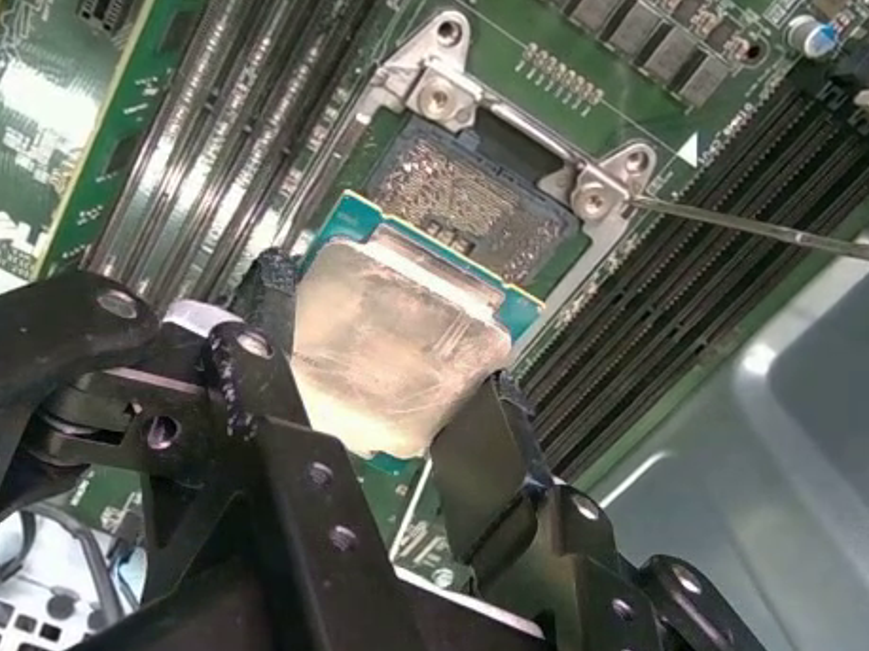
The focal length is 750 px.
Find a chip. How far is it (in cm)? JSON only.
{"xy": [400, 335], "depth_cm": 14.3}
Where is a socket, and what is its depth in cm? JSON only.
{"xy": [476, 182], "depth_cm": 18.3}
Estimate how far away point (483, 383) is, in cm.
15.0
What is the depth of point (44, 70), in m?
0.173
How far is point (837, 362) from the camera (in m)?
0.188
